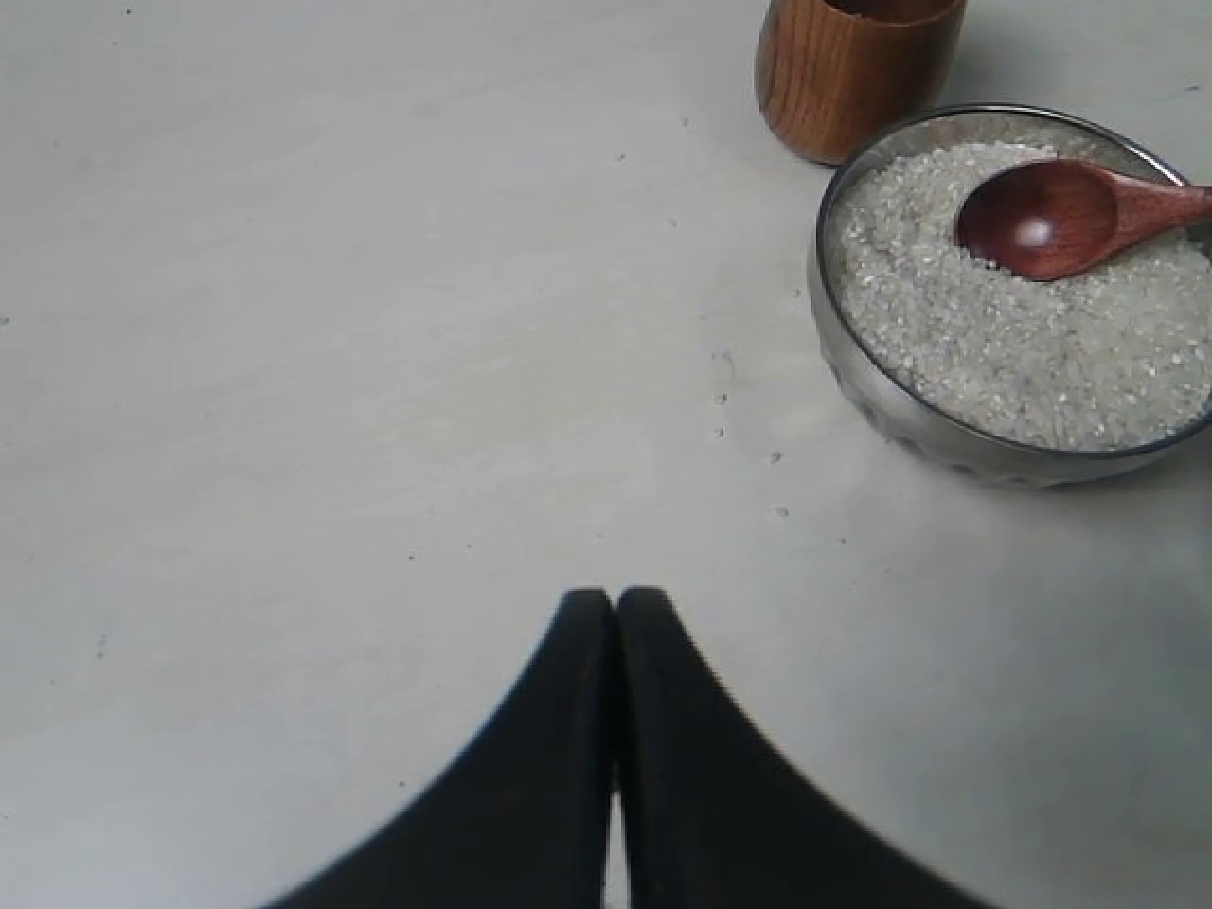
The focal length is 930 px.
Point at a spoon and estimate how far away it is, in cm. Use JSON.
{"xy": [1046, 218], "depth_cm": 31.4}
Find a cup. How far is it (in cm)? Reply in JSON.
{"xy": [847, 67], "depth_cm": 35.1}
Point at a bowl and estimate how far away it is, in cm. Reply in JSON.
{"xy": [891, 406], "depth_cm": 28.8}
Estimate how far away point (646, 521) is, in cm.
32.6
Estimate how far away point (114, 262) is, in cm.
37.3
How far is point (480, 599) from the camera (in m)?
0.311
